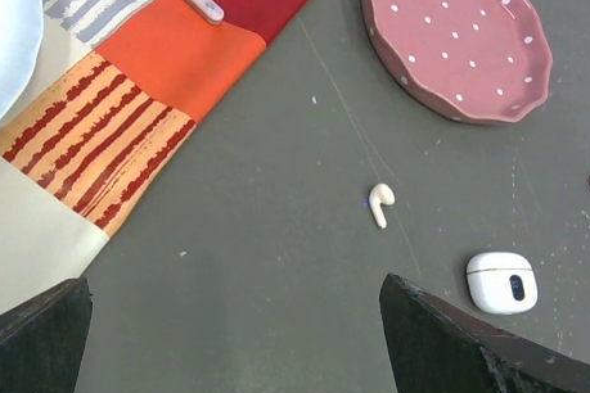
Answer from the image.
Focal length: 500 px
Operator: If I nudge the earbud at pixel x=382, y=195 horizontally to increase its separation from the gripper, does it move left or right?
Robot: right
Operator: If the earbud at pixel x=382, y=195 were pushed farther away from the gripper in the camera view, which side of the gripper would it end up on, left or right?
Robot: right
